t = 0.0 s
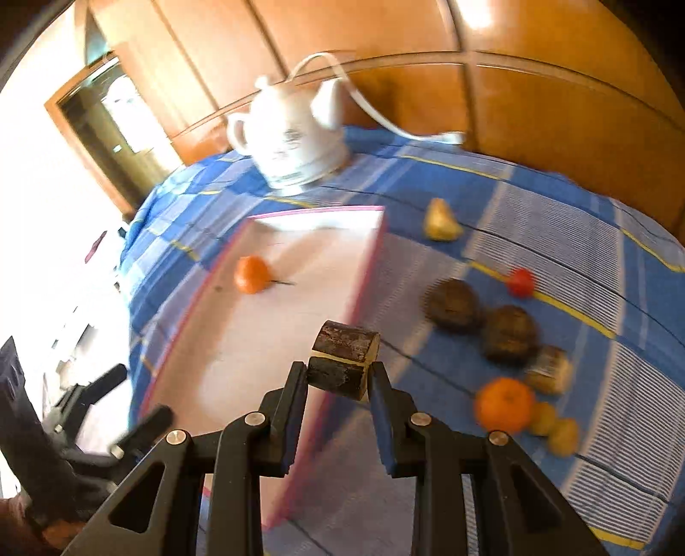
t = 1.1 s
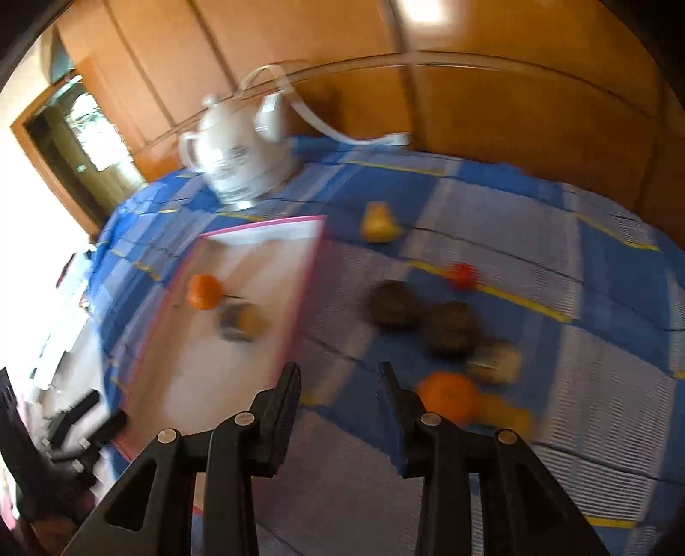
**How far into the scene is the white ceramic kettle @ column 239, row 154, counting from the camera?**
In this image, the depth of the white ceramic kettle @ column 239, row 154 is roughly 12.5 in.

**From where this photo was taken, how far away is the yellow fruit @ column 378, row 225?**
As far as I can tell, the yellow fruit @ column 378, row 225 is 9.6 in from the camera.

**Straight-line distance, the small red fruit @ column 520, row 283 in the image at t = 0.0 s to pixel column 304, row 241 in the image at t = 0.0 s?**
Straight-line distance, the small red fruit @ column 520, row 283 in the image at t = 0.0 s to pixel column 304, row 241 in the image at t = 0.0 s: 9.2 in.

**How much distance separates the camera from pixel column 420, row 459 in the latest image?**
Pixel column 420, row 459 in the latest image sits 2.5 in from the camera.

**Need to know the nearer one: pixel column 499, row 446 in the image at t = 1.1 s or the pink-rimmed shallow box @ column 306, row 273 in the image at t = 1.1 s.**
Between pixel column 499, row 446 in the image at t = 1.1 s and the pink-rimmed shallow box @ column 306, row 273 in the image at t = 1.1 s, the lens is nearest to pixel column 499, row 446 in the image at t = 1.1 s.

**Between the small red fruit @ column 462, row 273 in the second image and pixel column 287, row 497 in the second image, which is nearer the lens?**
Looking at pixel column 287, row 497 in the second image and the small red fruit @ column 462, row 273 in the second image, the camera sits closer to pixel column 287, row 497 in the second image.

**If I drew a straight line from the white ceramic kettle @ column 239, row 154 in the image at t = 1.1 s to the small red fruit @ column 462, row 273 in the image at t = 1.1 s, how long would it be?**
The distance separating the white ceramic kettle @ column 239, row 154 in the image at t = 1.1 s and the small red fruit @ column 462, row 273 in the image at t = 1.1 s is roughly 12.9 in.

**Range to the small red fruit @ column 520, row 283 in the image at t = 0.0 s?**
The small red fruit @ column 520, row 283 in the image at t = 0.0 s sits 7.0 in from the camera.

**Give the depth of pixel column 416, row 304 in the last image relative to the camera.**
The range from the camera to pixel column 416, row 304 in the last image is 7.9 in.

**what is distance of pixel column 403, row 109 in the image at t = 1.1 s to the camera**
Pixel column 403, row 109 in the image at t = 1.1 s lies at roughly 12.7 in from the camera.

